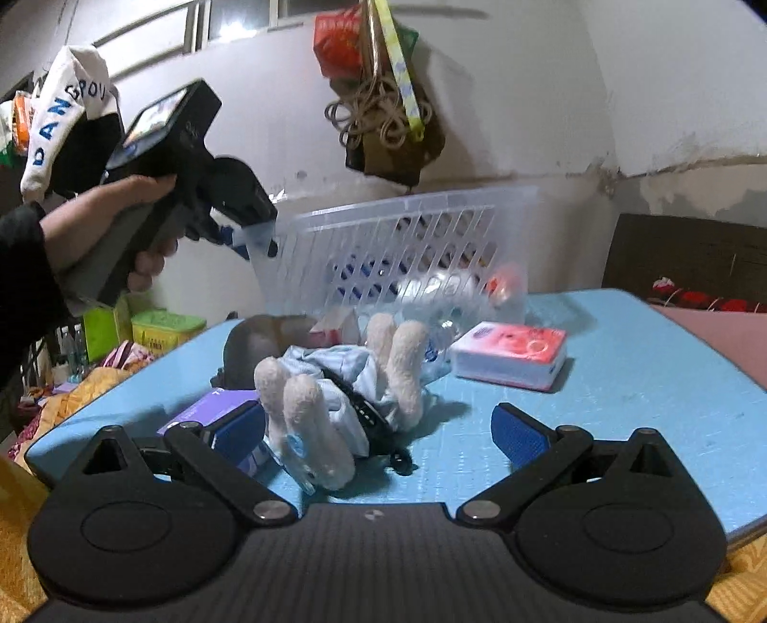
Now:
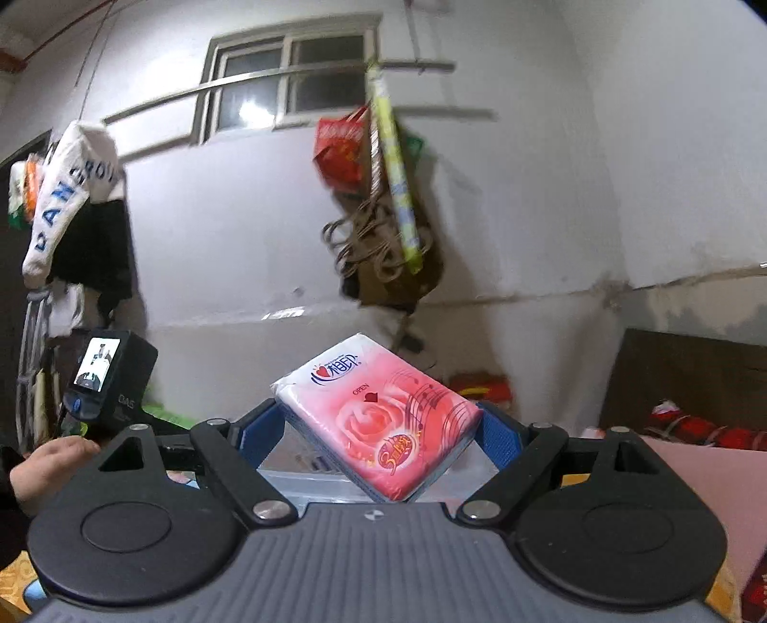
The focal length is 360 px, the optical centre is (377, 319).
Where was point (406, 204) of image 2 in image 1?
[407, 80]
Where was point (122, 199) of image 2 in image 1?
[116, 114]
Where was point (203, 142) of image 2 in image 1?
[195, 50]
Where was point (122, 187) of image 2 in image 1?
[114, 103]
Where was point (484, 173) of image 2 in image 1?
[478, 63]
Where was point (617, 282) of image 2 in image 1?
[610, 169]
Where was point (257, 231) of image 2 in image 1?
[257, 122]
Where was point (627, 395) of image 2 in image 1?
[625, 274]
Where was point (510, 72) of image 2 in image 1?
out of view
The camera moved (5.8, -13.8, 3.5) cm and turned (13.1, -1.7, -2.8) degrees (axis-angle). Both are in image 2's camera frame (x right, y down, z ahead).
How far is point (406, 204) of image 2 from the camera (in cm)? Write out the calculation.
In image 1: (407, 80)
Lens distortion: too large to triangulate
Estimated depth ≈ 86.4 cm
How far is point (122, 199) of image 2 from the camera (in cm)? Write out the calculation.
In image 1: (116, 114)
Lens distortion: too large to triangulate
Estimated depth ≈ 109.0 cm
